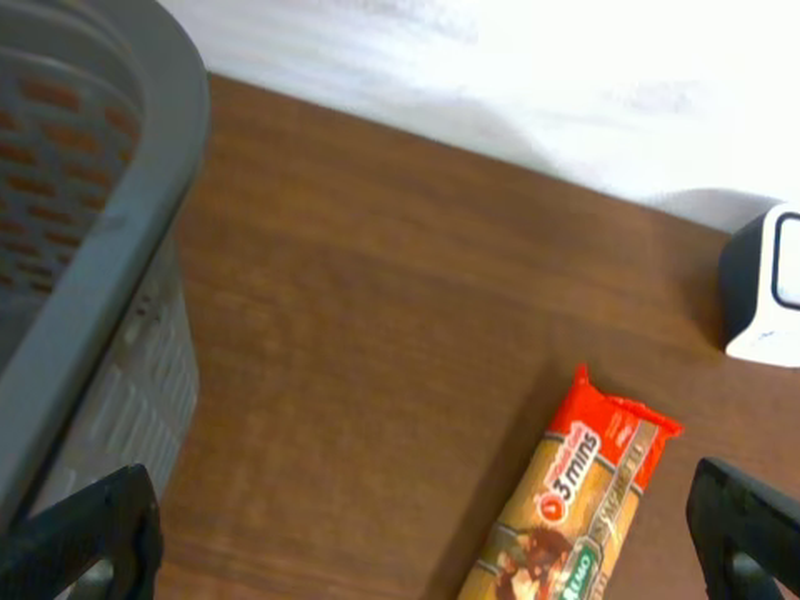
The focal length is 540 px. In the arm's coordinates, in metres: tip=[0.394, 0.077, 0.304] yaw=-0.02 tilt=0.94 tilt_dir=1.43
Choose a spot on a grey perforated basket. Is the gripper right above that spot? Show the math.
Grey perforated basket: at (52, 105)
Where the gripper would land: (345, 558)
Offset right in the image ≈ -0.147 m
Offset up in the image ≈ 0.163 m
Image right, in the arm's axes = (cos(yaw), sin(yaw)) = (cos(-0.02), sin(-0.02)) = (1.000, -0.020)
Image up, in the arm's axes = (-sin(yaw), cos(yaw)) = (0.020, 1.000)
Move = offset right × image right + offset up × image up = -0.147 × (1.000, -0.020) + 0.163 × (0.020, 1.000) = (-0.144, 0.166) m
Goal = tip + move = (0.394, 0.077) + (-0.144, 0.166) = (0.250, 0.243) m
Distance to move = √((-0.144)² + 0.166²) = 0.220 m
Lined up (within 0.02 m)? 0.220 ≥ 0.02, so no
